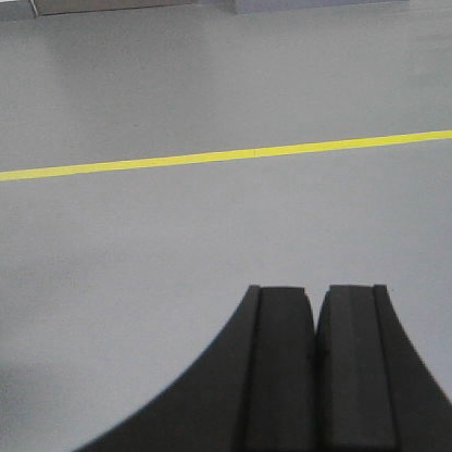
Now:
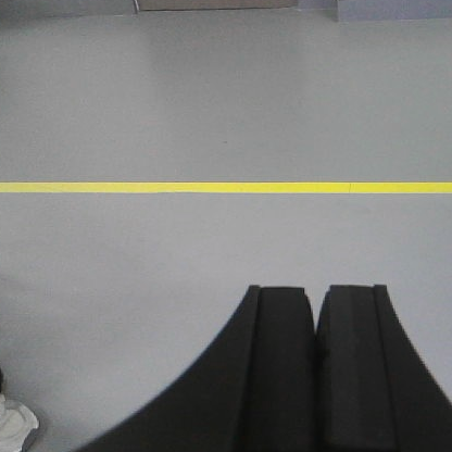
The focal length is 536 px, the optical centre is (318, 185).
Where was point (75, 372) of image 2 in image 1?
[6, 327]
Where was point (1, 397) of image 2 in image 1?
out of view
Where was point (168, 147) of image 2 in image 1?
[78, 135]
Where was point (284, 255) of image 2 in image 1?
[195, 213]
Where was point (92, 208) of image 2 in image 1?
[7, 193]
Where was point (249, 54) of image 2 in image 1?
[152, 48]
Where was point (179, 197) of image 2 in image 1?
[93, 176]
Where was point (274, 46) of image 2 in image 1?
[176, 39]
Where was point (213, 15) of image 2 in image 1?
[114, 15]
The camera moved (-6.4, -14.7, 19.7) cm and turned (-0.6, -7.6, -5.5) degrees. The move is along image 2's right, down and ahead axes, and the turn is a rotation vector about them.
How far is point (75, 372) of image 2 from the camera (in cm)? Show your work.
In image 1: (6, 327)
Lens distortion: small
Corrected for the turn = (6, 327) rotated by (0.6, 7.6, 5.5) degrees = (85, 287)
Shift in y = 287 - 372 = -85 px
Pixels from centre = 287 - 185 = 102 px
Depth = (focal length * move down - pixels from centre * move ahead) / shift = (536 * (-14.7) - 102 * 19.7) / (-85) = (-7879.2 - 2009.4) / (-85) = -9888.6 / (-85) = 116.3 cm
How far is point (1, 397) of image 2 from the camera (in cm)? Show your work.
In image 1: out of view, so can't triangulate
Estimated depth ~ 108.1 cm
